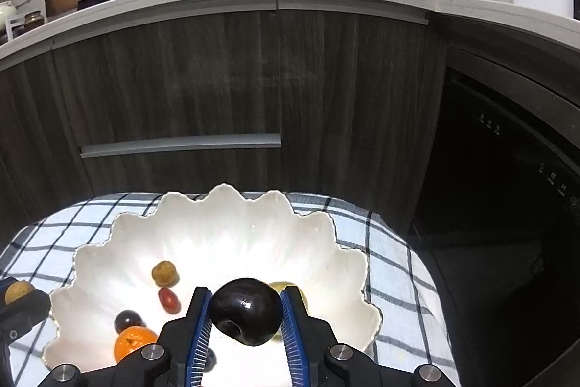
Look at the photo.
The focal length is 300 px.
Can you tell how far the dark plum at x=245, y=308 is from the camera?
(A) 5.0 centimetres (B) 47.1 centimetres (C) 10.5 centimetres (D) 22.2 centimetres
C
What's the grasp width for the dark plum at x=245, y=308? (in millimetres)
27 millimetres
